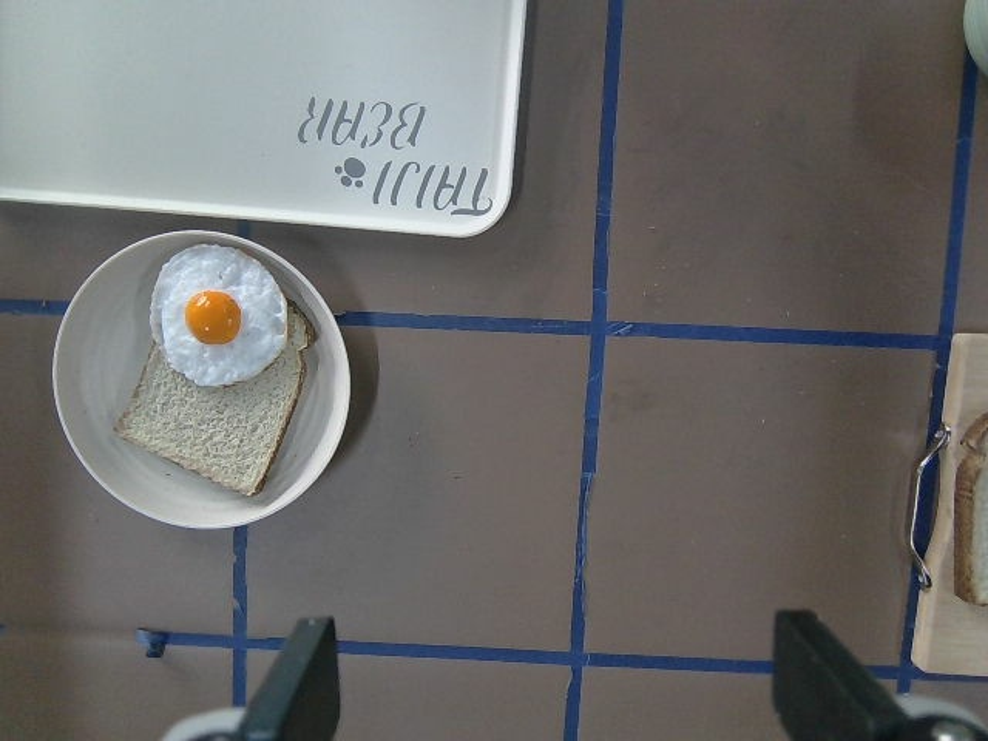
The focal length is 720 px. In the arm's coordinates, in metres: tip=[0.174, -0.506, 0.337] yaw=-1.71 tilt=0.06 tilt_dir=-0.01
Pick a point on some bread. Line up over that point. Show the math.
Bread: at (218, 431)
Going straight down, the gripper lands at: (522, 434)
Error right in the picture ≈ -0.207 m
Error up in the picture ≈ 0.008 m
Picture right, in the arm's axes = (cos(yaw), sin(yaw)) = (cos(-1.71), sin(-1.71)) = (-0.139, -0.990)
Picture up, in the arm's axes = (-sin(yaw), cos(yaw)) = (0.990, -0.139)
Move = error right × picture right + error up × picture up = -0.207 × (-0.139, -0.990) + 0.008 × (0.990, -0.139) = (0.037, 0.204) m
Target = tip + move = (0.174, -0.506) + (0.037, 0.204) = (0.211, -0.302) m
Length of the move = √(0.037² + 0.204²) = 0.207 m
Already lined up (within 0.02 m)? 0.207 ≥ 0.02, so no
